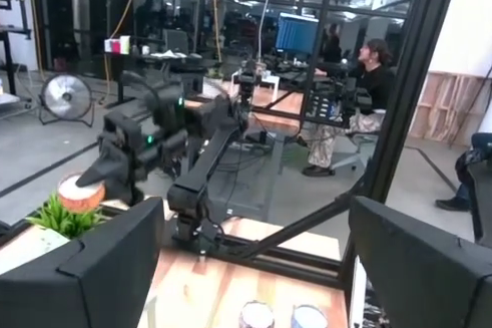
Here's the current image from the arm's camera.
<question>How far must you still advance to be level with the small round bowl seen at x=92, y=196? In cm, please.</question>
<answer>33.4 cm</answer>
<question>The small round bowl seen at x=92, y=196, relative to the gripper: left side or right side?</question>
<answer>Left</answer>
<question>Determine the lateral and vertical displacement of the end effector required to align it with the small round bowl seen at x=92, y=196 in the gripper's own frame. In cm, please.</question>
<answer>Left 21.4 cm; down 15.9 cm</answer>
